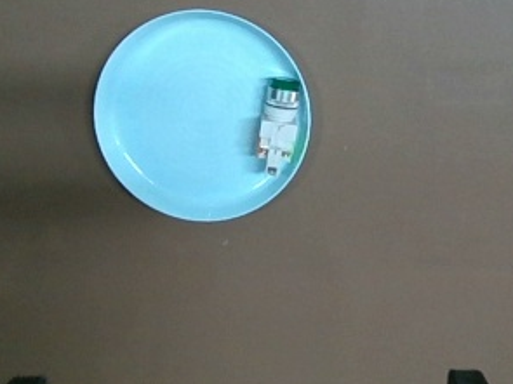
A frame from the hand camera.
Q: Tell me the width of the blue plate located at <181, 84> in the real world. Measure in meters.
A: 0.186m
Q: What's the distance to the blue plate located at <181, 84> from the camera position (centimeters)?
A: 58.3cm
